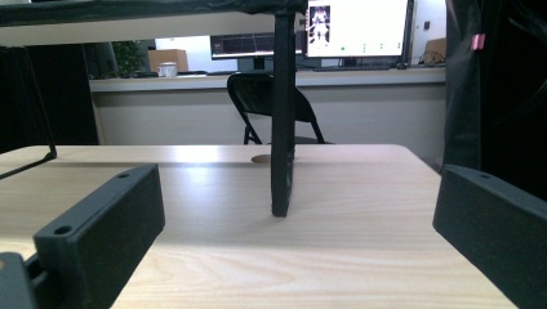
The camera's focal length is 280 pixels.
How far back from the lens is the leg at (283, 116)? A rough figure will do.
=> 0.3 m
